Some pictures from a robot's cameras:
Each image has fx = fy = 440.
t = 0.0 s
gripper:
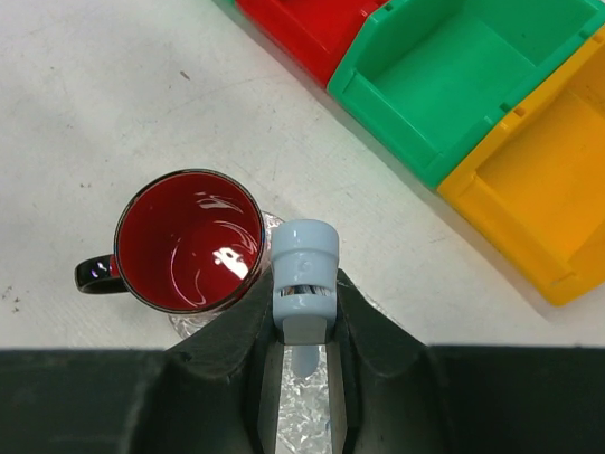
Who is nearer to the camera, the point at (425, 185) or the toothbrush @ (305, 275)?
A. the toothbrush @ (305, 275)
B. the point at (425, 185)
A
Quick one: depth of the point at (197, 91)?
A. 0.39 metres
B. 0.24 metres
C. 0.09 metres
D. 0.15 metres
A
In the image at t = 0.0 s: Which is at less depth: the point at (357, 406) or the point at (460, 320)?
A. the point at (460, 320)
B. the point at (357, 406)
B
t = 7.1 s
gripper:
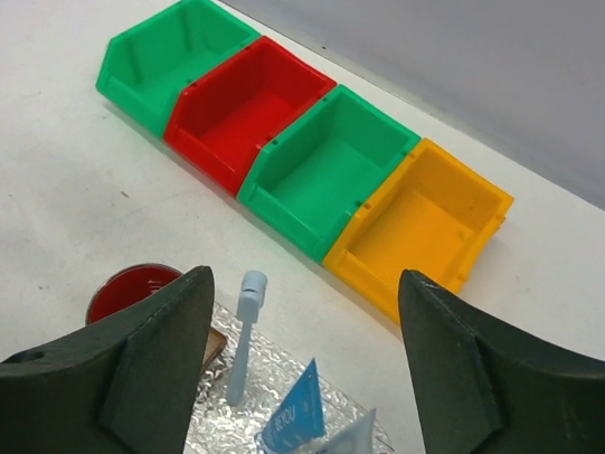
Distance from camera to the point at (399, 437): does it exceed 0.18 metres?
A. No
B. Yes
B
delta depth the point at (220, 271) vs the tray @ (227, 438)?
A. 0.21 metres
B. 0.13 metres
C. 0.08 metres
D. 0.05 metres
C
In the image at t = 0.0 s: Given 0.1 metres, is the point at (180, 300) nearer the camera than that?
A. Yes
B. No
B
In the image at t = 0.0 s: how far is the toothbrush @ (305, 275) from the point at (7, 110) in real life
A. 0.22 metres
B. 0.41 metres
B
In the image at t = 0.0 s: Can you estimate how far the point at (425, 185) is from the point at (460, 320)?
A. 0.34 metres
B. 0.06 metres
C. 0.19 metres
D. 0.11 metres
D
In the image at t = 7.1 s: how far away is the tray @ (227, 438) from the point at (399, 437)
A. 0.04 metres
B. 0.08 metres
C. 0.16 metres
C
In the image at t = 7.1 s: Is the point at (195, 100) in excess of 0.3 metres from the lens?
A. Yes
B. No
A
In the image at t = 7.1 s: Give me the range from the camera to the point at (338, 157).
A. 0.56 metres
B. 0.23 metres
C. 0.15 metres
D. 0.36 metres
A
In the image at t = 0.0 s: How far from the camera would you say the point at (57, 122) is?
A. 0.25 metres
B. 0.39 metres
B
